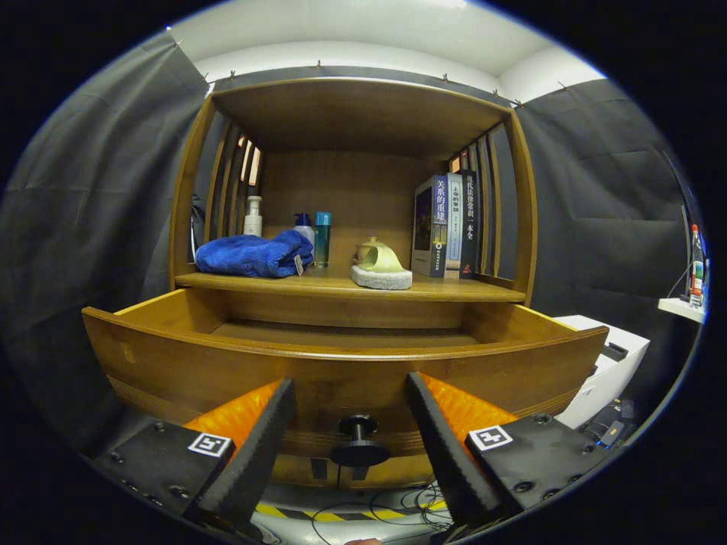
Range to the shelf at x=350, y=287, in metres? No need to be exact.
Somewhere near 0.34 metres.
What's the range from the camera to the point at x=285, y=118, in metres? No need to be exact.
About 0.45 metres from the camera.
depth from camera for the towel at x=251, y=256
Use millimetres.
Estimated at 349 millimetres.
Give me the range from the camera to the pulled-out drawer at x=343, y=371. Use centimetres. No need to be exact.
That's 14 centimetres.
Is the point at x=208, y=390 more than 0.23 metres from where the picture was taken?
no
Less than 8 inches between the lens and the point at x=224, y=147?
no
